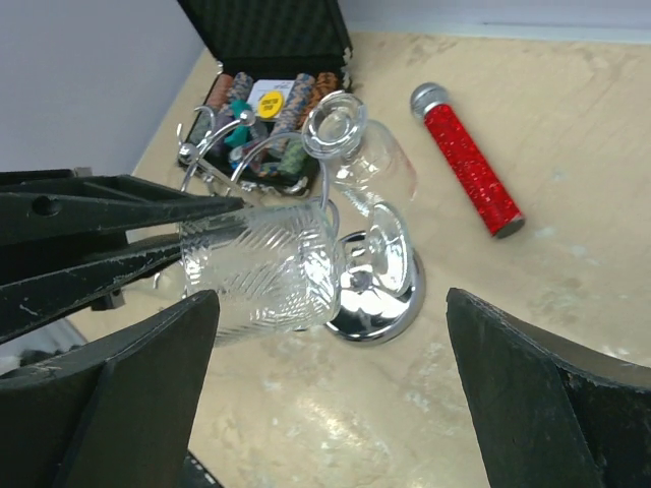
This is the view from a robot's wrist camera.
<question>Find the depth of the rack at [387, 305]. (in mm) Use a full sentence.</question>
<answer>The distance between the lens and the rack at [387, 305] is 474 mm.</answer>
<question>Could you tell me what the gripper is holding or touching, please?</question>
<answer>A clear ribbed glass</answer>
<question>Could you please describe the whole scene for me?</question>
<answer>A dark gripper reaches over a pale, mottled surface towards clear glassware and a shiny metal stand. A sparkly tube-shaped item with a silver end lies nearby. An open black case with colourful round chips sits at the back.</answer>
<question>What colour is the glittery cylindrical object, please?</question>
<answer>Red</answer>
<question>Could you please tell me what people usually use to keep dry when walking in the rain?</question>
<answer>An umbrella</answer>
